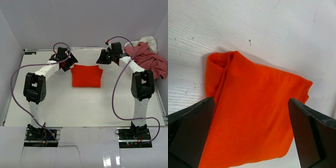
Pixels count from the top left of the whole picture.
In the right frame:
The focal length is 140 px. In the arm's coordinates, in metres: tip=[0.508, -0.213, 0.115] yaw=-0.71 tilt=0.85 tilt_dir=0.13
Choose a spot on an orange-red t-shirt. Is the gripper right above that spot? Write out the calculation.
Orange-red t-shirt: at (251, 115)
Where the gripper would land: (227, 87)
Offset right in the picture ≈ 0.042 m
Offset up in the picture ≈ -0.059 m
Picture right, in the arm's axes = (cos(yaw), sin(yaw)) = (cos(-0.71), sin(-0.71)) = (0.758, -0.652)
Picture up, in the arm's axes = (-sin(yaw), cos(yaw)) = (0.652, 0.758)
Move = offset right * picture right + offset up * picture up = 0.042 * (0.758, -0.652) + (-0.059) * (0.652, 0.758) = (-0.007, -0.072) m
Target = tip + move = (0.508, -0.213) + (-0.007, -0.072) = (0.501, -0.285) m
Length of the move = sqrt((-0.007)^2 + (-0.072)^2) = 0.072 m
Lined up (within 0.02 m)? 0.072 >= 0.02, so no
